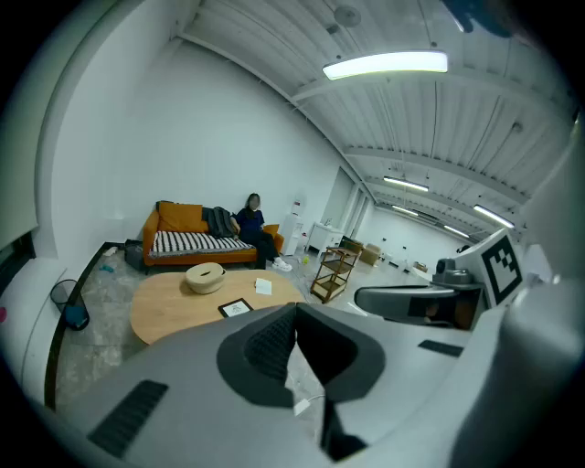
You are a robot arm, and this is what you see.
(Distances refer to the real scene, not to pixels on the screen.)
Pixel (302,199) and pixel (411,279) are 5.11 m apart.
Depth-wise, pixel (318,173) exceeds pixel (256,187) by 0.85 m.
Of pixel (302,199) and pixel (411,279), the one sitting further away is pixel (411,279).
